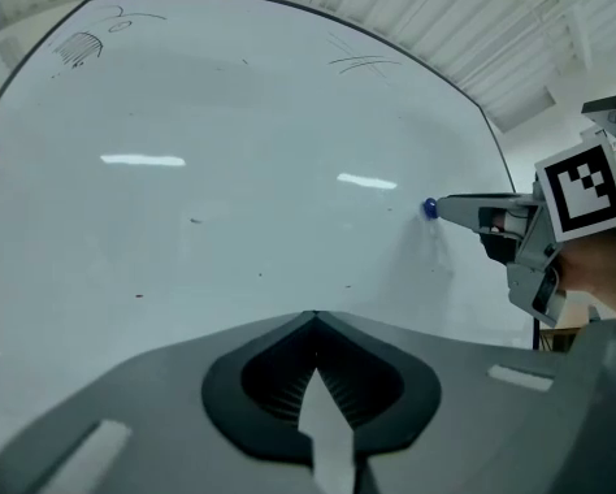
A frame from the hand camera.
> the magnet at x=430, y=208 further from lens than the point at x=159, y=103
yep
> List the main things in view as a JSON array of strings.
["whiteboard", "marker scribbles", "round blue object", "gripper on the right", "black and white marker tag", "gripper jaws in the foreground", "ceiling"]
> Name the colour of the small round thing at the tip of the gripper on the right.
Dark blue
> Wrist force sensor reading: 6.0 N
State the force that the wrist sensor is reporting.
The wrist sensor is reporting a force of 6.0 N.
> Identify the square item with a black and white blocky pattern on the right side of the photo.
It is a square fiducial marker tag.
